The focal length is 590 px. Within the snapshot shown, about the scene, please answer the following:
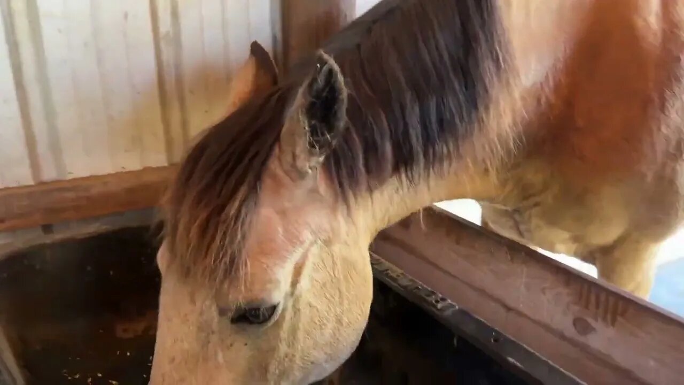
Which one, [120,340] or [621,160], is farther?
[120,340]

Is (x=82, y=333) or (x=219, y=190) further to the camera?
(x=82, y=333)

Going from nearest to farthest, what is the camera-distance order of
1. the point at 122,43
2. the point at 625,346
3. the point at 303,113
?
the point at 303,113 → the point at 625,346 → the point at 122,43

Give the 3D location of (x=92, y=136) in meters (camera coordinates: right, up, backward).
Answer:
(-0.47, 0.10, -1.10)

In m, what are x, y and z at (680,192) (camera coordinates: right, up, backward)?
(0.49, 0.00, -0.85)

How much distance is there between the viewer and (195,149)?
24.3 inches

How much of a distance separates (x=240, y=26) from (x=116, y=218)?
45 centimetres

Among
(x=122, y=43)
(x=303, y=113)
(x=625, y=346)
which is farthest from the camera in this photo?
(x=122, y=43)

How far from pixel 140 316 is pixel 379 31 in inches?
29.9

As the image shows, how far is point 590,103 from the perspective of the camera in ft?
2.63

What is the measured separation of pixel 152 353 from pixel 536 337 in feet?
2.20

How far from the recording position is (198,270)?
0.58 m

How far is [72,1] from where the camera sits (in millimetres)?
999

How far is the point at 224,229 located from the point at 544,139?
50 cm

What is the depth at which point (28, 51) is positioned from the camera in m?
1.00

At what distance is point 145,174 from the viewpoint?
1.16 metres

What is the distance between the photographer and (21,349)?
3.31 feet

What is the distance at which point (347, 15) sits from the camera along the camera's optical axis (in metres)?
1.12

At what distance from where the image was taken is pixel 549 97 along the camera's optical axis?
81 cm

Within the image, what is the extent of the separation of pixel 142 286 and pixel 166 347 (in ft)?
1.93

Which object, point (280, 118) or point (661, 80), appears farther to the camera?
point (661, 80)

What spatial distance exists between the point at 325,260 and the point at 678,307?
1315mm

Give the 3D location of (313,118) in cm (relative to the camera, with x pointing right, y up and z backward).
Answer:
(-3, 7, -56)
